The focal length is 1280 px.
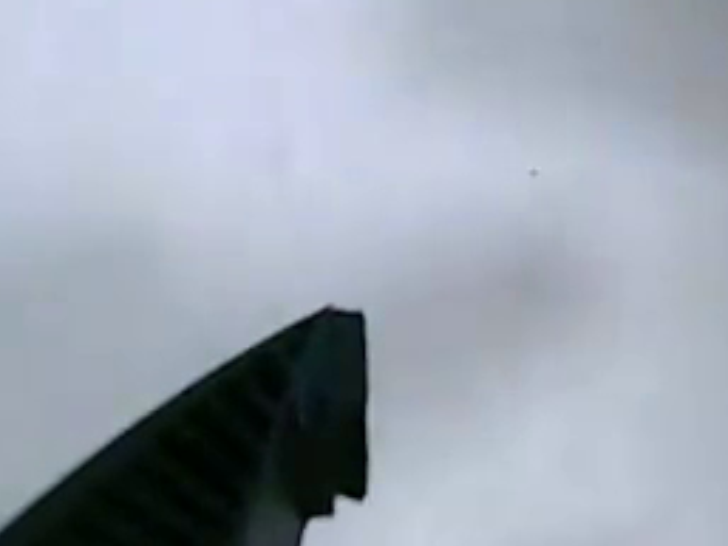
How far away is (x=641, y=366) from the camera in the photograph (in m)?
0.166

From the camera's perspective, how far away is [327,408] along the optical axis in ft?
0.415

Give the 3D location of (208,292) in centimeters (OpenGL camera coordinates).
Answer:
(-2.0, -0.2, -16.6)

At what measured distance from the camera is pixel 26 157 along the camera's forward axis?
17.0cm

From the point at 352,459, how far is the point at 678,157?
6.9cm

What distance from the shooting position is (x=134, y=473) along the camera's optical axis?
11.0 centimetres

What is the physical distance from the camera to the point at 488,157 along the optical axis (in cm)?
17.1

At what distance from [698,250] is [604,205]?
1.4cm

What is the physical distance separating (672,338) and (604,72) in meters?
0.038

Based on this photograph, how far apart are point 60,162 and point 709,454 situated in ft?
0.302

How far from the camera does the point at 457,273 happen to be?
0.549 ft

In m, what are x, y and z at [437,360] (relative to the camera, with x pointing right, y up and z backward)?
(0.009, -0.011, -0.165)

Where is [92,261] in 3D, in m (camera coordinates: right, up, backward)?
(-0.035, 0.002, -0.167)

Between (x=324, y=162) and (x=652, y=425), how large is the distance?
0.055m

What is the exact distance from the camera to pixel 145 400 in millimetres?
164

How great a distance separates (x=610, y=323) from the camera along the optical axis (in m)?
0.167

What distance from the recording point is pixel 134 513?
4.15 inches
